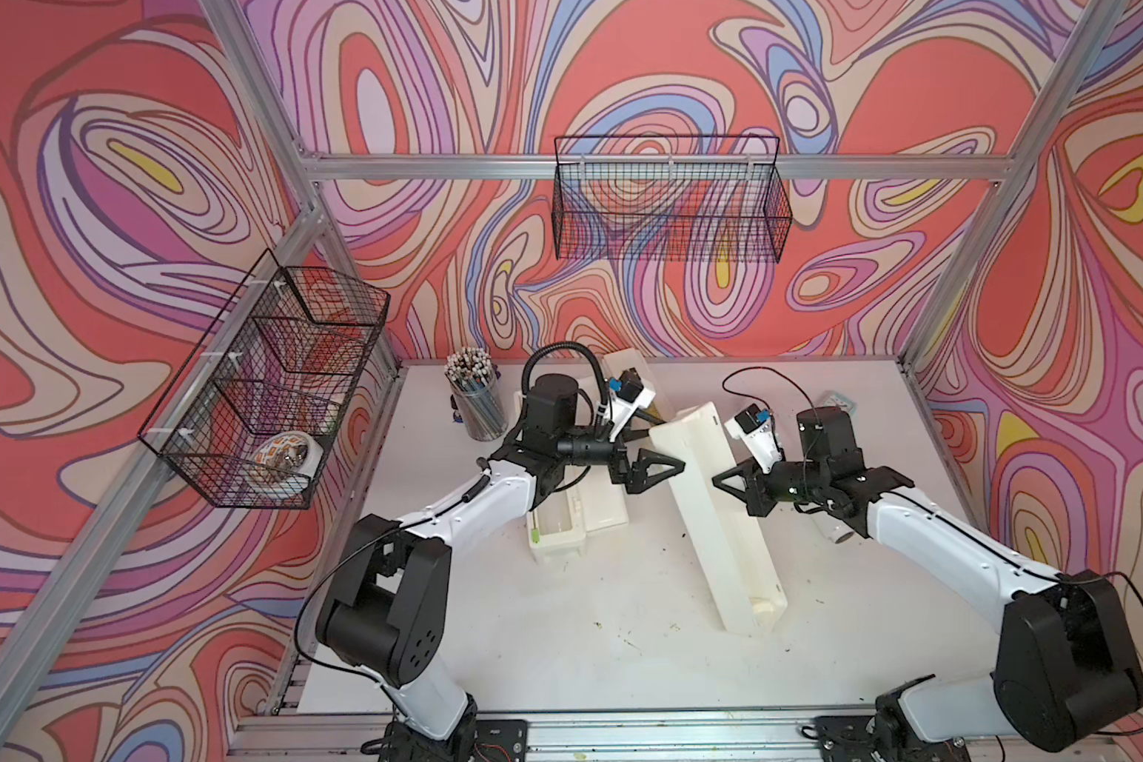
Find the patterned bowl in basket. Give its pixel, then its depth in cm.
(297, 452), 74.1 cm
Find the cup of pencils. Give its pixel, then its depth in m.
(471, 375), 0.954 m
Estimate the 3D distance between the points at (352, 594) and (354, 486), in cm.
67.4
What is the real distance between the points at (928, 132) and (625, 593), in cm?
91.2
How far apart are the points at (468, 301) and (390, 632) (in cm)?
81.3
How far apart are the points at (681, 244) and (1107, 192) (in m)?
0.64
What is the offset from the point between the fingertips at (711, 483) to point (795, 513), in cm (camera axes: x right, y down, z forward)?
10.4, 3.2, -8.1
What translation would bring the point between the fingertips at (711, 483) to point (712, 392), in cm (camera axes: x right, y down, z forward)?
-1.3, -13.7, -9.3
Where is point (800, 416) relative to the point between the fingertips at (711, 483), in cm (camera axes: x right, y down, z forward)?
9.6, -10.4, -12.9
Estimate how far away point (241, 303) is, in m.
0.78
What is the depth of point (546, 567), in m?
0.92
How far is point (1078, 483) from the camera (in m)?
0.80
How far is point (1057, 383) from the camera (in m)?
0.83
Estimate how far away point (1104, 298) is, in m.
0.75
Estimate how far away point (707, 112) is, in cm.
87.7
